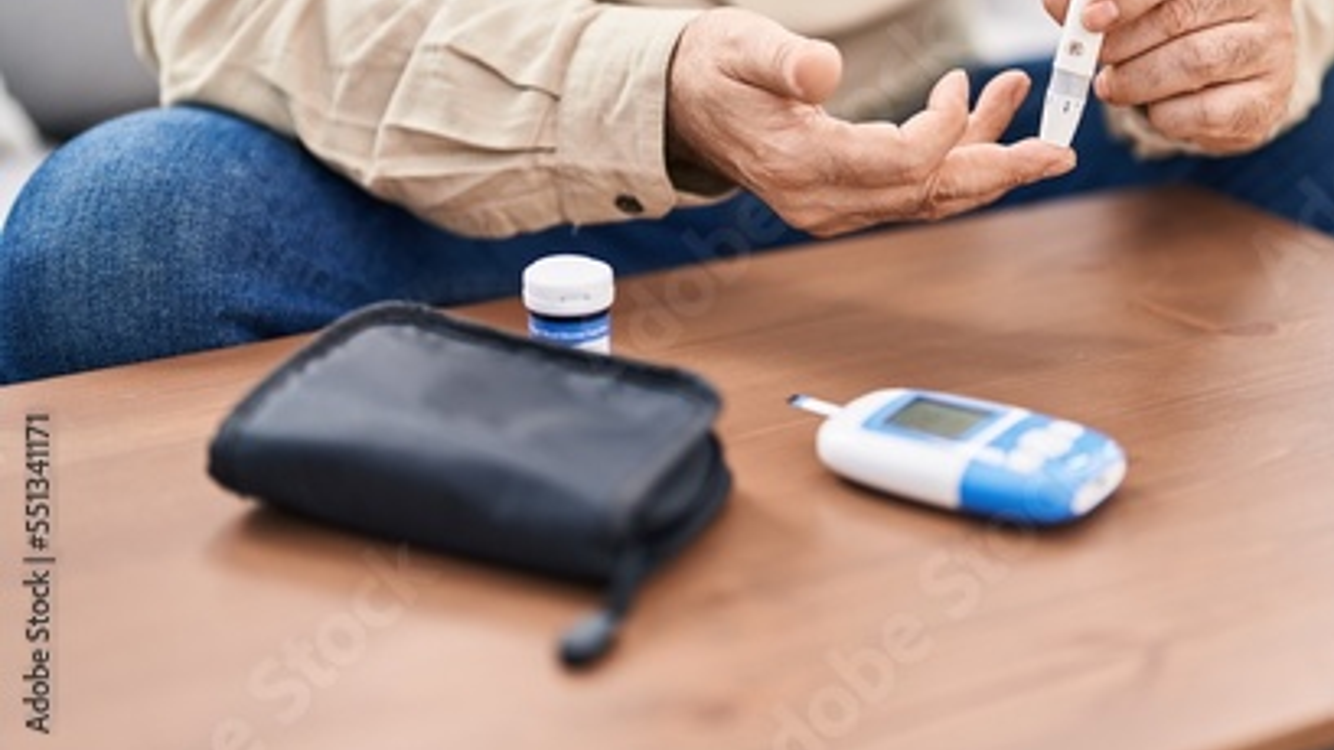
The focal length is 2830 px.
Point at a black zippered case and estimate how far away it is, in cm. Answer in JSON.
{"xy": [484, 448], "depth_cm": 87.4}
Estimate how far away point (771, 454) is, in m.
0.94
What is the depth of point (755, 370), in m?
1.01
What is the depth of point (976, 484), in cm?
89.2
